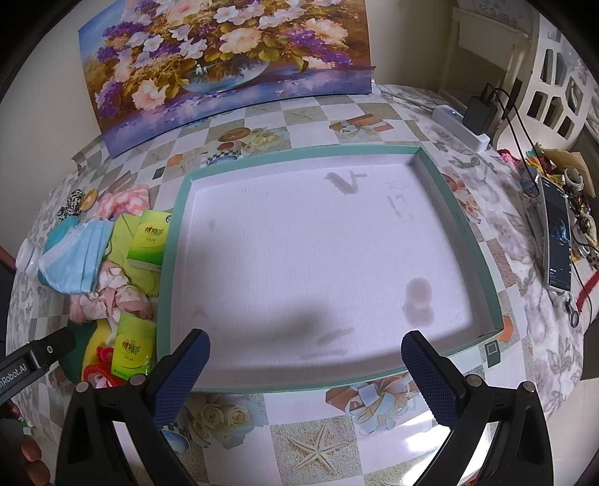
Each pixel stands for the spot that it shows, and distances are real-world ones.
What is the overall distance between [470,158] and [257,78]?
0.397 meters

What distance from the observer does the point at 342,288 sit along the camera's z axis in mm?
194

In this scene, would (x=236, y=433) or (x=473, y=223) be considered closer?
(x=236, y=433)

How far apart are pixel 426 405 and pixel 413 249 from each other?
145mm

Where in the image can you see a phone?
[558, 239]

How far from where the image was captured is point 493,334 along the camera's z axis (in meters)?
0.148

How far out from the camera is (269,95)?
346mm

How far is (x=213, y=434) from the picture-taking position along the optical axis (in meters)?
0.145

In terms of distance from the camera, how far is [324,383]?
0.154m

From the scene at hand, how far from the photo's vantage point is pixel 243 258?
212 millimetres

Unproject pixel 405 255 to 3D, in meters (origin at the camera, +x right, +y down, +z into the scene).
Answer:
(0.097, -0.007, 0.203)

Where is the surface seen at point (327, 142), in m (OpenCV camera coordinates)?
(0.034, -0.166, 0.285)

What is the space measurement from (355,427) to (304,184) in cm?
24.4

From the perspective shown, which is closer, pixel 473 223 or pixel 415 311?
pixel 415 311

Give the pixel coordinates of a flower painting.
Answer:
(224, 55)

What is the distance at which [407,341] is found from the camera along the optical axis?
0.094 metres

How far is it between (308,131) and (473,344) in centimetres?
33.1

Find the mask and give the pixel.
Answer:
(78, 257)

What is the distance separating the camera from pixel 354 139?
288 mm

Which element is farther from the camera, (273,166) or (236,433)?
(273,166)

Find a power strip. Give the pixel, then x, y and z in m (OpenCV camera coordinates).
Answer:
(461,127), at (0.275, -0.237, 0.277)
